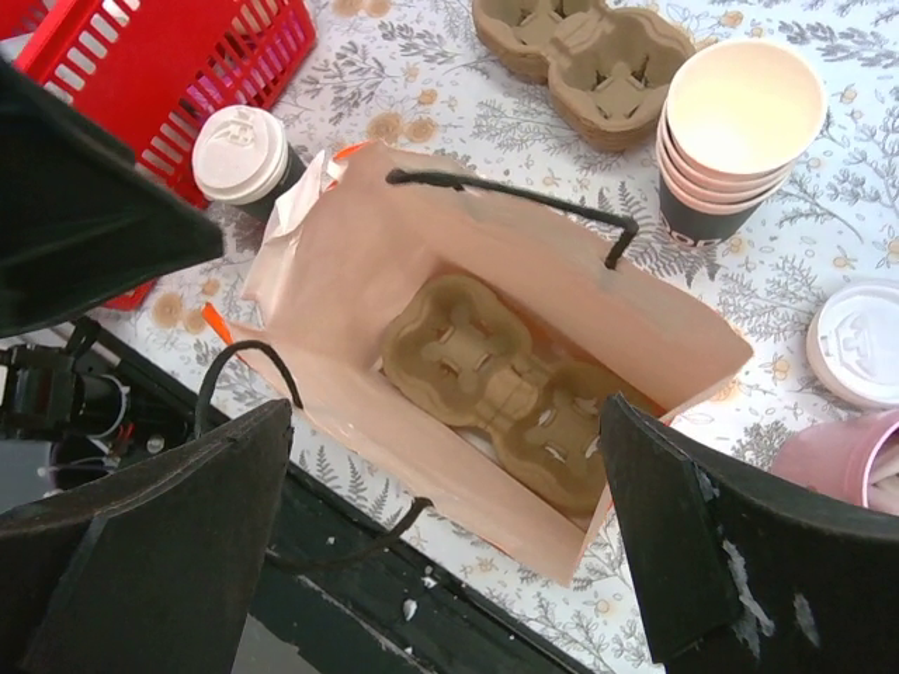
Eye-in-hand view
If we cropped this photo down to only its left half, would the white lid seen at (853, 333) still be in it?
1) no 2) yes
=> 1)
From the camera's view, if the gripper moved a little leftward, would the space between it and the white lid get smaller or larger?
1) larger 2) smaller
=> 1)
